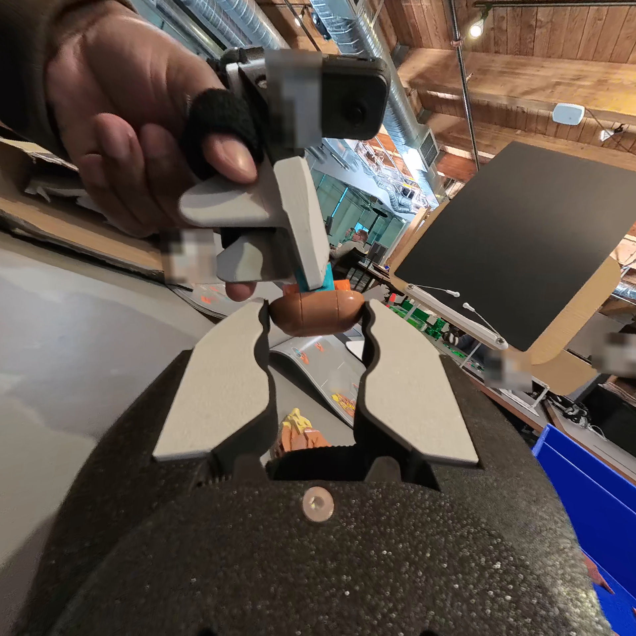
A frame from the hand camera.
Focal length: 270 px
Question: Please determine how far apart the instruction booklet seen at (x=310, y=361) and the rounded brown Lego assembly seen at (x=315, y=318) are. Give it in m.
Answer: approximately 0.240 m

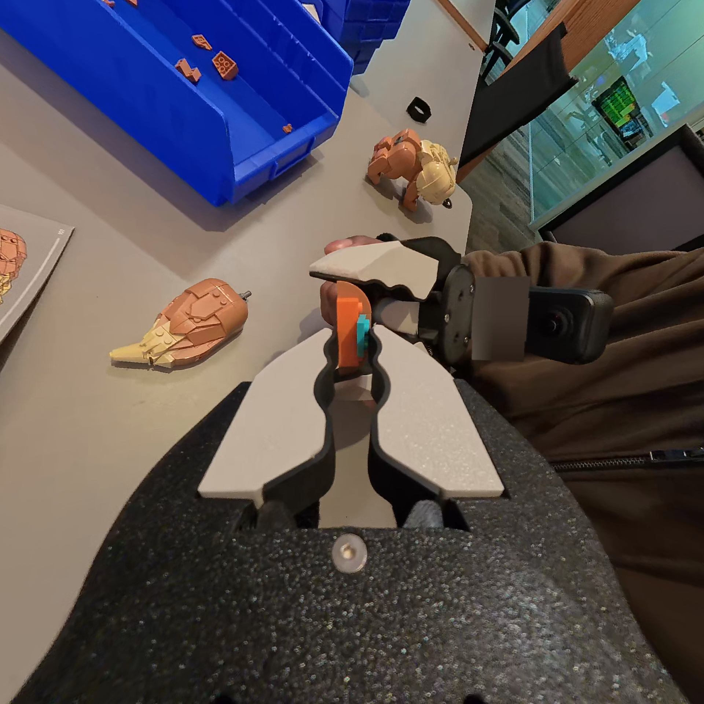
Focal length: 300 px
Question: Please determine how far apart the instruction booklet seen at (x=30, y=266) and pixel (x=627, y=161) are. Give it in m.
Answer: approximately 3.479 m

